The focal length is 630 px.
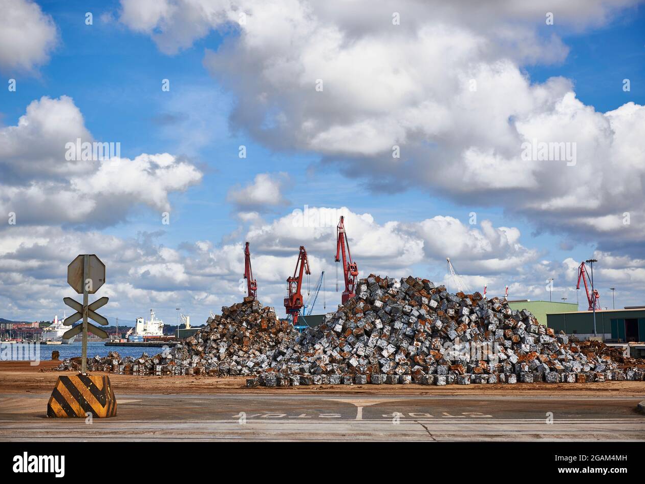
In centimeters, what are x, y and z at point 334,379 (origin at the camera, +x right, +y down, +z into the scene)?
(55, 630, 2896)

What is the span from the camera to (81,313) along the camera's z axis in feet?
49.0

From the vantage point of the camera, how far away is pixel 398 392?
25053 mm

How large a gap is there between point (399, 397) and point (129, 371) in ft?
82.7

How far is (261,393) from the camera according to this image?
24.8 metres

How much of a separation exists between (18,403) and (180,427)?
9.61 metres

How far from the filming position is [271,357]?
36.2 m

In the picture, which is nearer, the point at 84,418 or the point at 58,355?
the point at 84,418

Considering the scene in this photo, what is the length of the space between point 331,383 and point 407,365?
382 centimetres

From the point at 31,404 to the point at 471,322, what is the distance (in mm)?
21956

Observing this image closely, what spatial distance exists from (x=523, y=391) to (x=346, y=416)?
39.7 ft

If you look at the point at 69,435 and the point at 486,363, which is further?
the point at 486,363

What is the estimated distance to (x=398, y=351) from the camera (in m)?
31.2

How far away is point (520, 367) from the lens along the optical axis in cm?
2983

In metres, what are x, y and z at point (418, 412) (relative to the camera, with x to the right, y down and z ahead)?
(2.60, 4.59, 17.07)

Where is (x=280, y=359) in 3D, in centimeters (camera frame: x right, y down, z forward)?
(-231, 646, 3470)

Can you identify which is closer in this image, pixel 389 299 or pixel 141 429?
pixel 141 429

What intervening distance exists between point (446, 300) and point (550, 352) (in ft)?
20.4

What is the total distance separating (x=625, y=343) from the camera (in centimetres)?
7501

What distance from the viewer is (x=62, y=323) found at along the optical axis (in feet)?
47.2

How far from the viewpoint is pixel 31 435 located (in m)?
11.9
